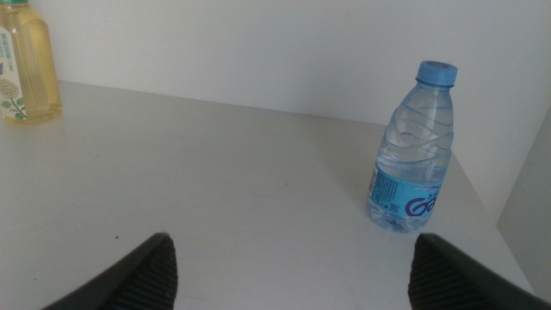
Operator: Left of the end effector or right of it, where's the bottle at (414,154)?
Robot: right
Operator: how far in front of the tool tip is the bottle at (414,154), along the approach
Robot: approx. 8.9 inches
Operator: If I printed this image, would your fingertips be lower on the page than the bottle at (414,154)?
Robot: yes
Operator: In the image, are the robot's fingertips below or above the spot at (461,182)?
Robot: below
